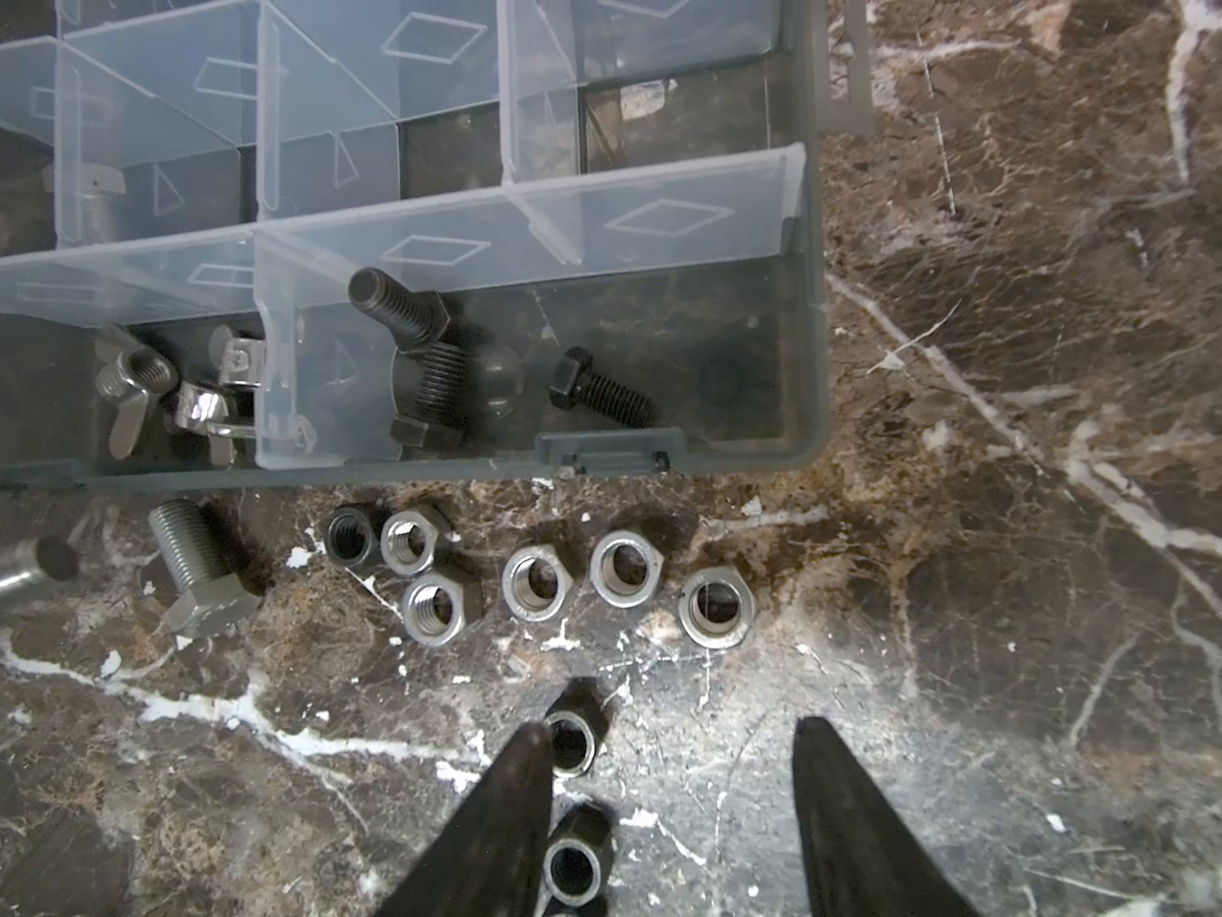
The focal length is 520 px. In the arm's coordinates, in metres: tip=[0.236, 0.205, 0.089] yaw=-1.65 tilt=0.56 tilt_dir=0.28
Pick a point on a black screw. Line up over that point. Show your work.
Black screw: pixel (576, 387)
Spot straight below the gripper: (716, 640)
Gap right in the picture: about -0.044 m
Gap up in the picture: about 0.075 m
Picture right, in the arm's axes = (cos(yaw), sin(yaw)) = (cos(-1.65), sin(-1.65)) = (-0.079, -0.997)
Picture up, in the arm's axes = (-sin(yaw), cos(yaw)) = (0.997, -0.079)
Move = gap right * picture right + gap up * picture up = -0.044 * (-0.079, -0.997) + 0.075 * (0.997, -0.079) = (0.078, 0.038) m
Target = tip + move = (0.236, 0.205) + (0.078, 0.038) = (0.314, 0.243) m
Length of the move = sqrt(0.078^2 + 0.038^2) = 0.087 m
Lined up before moving (within 0.02 m)? 0.087 >= 0.02, so no
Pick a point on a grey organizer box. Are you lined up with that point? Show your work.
Grey organizer box: pixel (479, 119)
Spot straight below the gripper: (716, 640)
Gap right in the picture: about -0.090 m
Gap up in the picture: about 0.174 m
Picture right, in the arm's axes = (cos(yaw), sin(yaw)) = (cos(-1.65), sin(-1.65)) = (-0.079, -0.997)
Picture up, in the arm's axes = (-sin(yaw), cos(yaw)) = (0.997, -0.079)
Move = gap right * picture right + gap up * picture up = -0.090 * (-0.079, -0.997) + 0.174 * (0.997, -0.079) = (0.181, 0.076) m
Target = tip + move = (0.236, 0.205) + (0.181, 0.076) = (0.417, 0.281) m
Length of the move = sqrt(0.181^2 + 0.076^2) = 0.196 m
Lined up (within 0.02 m)? 0.196 >= 0.02, so no
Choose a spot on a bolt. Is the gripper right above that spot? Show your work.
Bolt: pixel (214, 603)
Spot straight below the gripper: (716, 640)
Gap right in the picture: about -0.180 m
Gap up in the picture: about 0.006 m
Picture right, in the arm's axes = (cos(yaw), sin(yaw)) = (cos(-1.65), sin(-1.65)) = (-0.079, -0.997)
Picture up, in the arm's axes = (-sin(yaw), cos(yaw)) = (0.997, -0.079)
Move = gap right * picture right + gap up * picture up = -0.180 * (-0.079, -0.997) + 0.006 * (0.997, -0.079) = (0.020, 0.179) m
Target = tip + move = (0.236, 0.205) + (0.020, 0.179) = (0.256, 0.384) m
Length of the move = sqrt(0.020^2 + 0.179^2) = 0.180 m
Lined up (within 0.02 m)? 0.180 >= 0.02, so no
